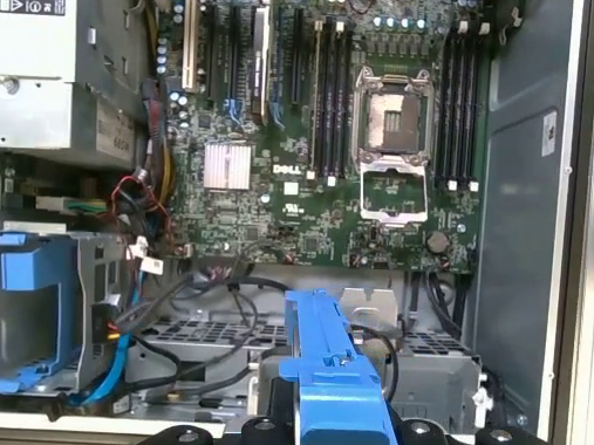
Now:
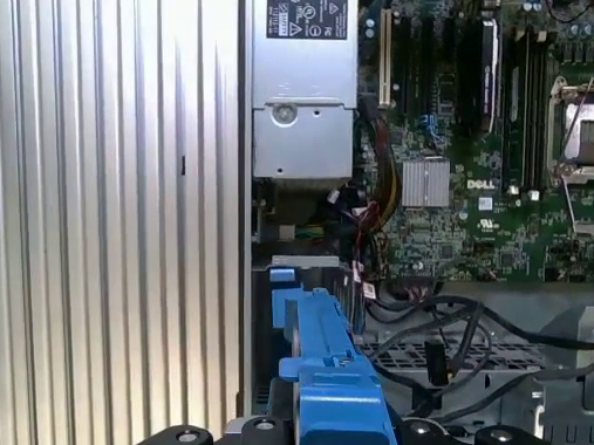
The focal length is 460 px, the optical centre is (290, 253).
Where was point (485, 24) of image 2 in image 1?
[258, 10]
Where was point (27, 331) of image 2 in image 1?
out of view
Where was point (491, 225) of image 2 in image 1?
[296, 210]
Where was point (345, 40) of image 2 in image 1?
[63, 16]
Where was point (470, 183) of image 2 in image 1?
[276, 167]
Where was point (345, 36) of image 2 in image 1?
[63, 13]
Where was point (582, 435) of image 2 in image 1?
hidden
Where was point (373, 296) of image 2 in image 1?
[157, 272]
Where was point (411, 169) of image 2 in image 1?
[215, 151]
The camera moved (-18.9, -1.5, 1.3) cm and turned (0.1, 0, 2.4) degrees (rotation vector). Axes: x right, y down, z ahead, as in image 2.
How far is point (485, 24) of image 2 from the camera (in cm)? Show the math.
Match in image 1: (258, 10)
Lens distortion: small
Corrected for the turn = (258, 10) rotated by (-0.1, 0, -2.4) degrees = (248, 13)
Shift in x = 248 - 485 = -237 px
Pixels from centre = 248 - 290 = -42 px
Depth = (focal length × move right - pixels from centre × move ahead) / shift = (460 × (-18.9) - (-42) × 1.3) / (-237) = (-8694 - (-54.6)) / (-237) = -8639.4 / (-237) = 36.5 cm
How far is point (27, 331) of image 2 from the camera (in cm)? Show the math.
Match in image 1: out of view, so can't triangulate
Depth by eye ≈ 47.7 cm
